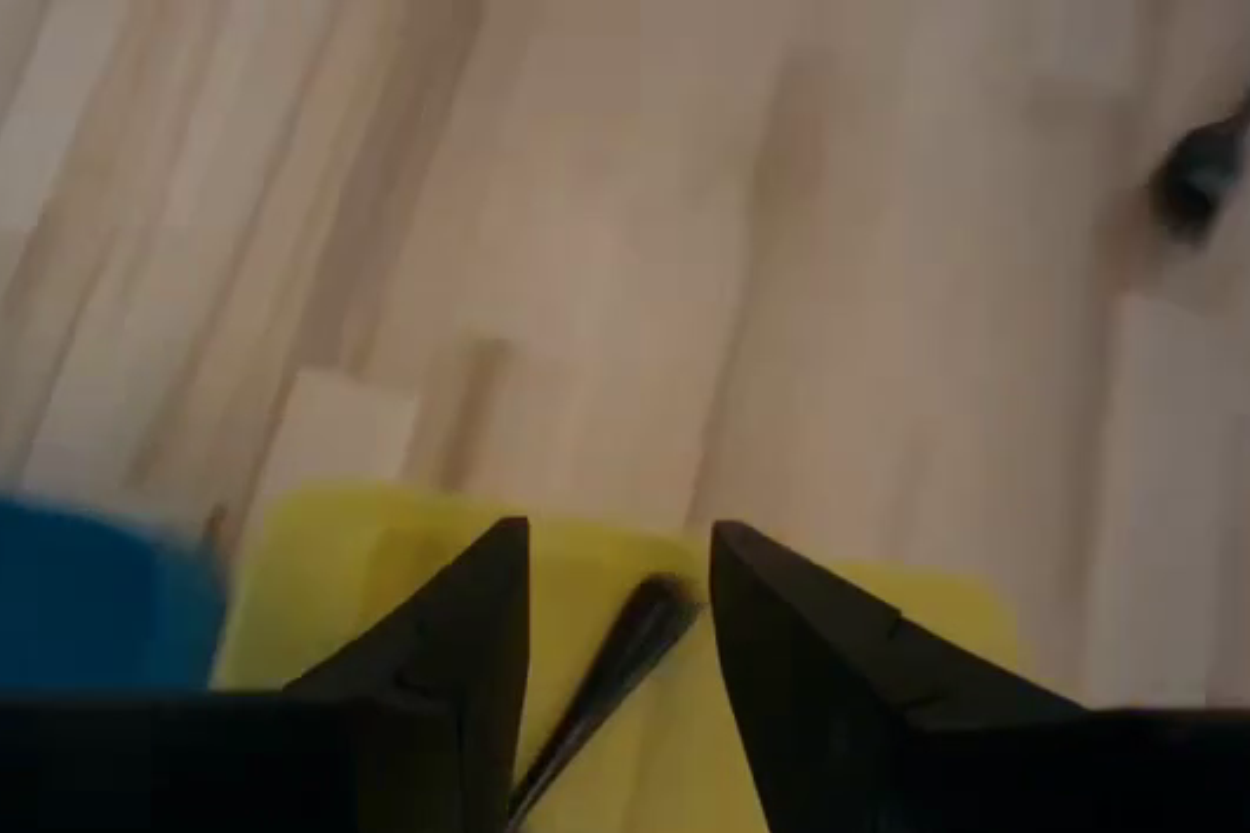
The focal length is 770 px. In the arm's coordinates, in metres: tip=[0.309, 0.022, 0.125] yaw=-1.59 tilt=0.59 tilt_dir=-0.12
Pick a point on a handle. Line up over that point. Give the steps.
Handle: at (662, 610)
Spot straight below the gripper: (574, 593)
Error right in the picture: about 0.028 m
Error up in the picture: about -0.005 m
Picture right, in the arm's axes = (cos(yaw), sin(yaw)) = (cos(-1.59), sin(-1.59)) = (-0.019, -1.000)
Picture up, in the arm's axes = (-sin(yaw), cos(yaw)) = (1.000, -0.019)
Move = error right * picture right + error up * picture up = 0.028 * (-0.019, -1.000) + (-0.005) * (1.000, -0.019) = (-0.006, -0.028) m
Goal = tip + move = (0.309, 0.022) + (-0.006, -0.028) = (0.303, -0.006) m
Length of the move = sqrt((-0.006)^2 + (-0.028)^2) = 0.029 m
Lined up before the move (within 0.02 m)? 0.029 >= 0.02, so no
